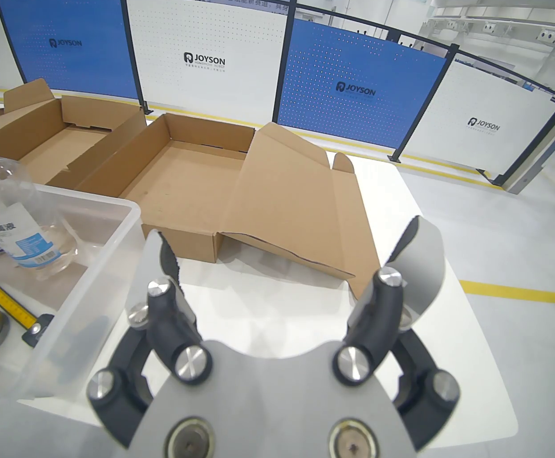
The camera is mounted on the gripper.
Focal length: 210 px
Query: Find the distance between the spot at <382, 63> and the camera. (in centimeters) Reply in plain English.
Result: In camera coordinates, the spot at <382, 63> has a depth of 179.2 cm.
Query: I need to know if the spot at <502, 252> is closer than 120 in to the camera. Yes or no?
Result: yes
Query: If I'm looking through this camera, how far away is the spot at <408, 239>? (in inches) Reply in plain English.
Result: From the lens, the spot at <408, 239> is about 3.5 in away.
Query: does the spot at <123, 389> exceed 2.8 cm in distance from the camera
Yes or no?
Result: yes
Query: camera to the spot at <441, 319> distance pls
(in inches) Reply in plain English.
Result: The depth of the spot at <441, 319> is 12.3 in.
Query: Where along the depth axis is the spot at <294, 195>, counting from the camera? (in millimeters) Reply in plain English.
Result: The distance from the camera to the spot at <294, 195> is 378 mm.
